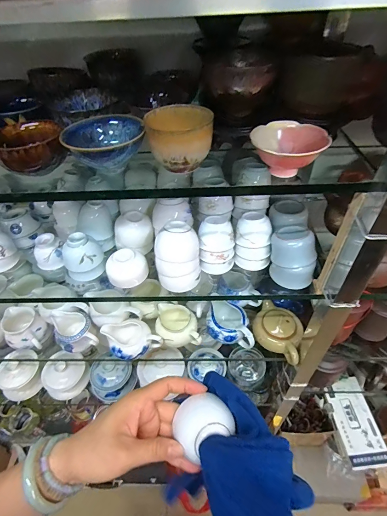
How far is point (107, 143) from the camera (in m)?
0.300
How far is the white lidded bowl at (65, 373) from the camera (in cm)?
66.6
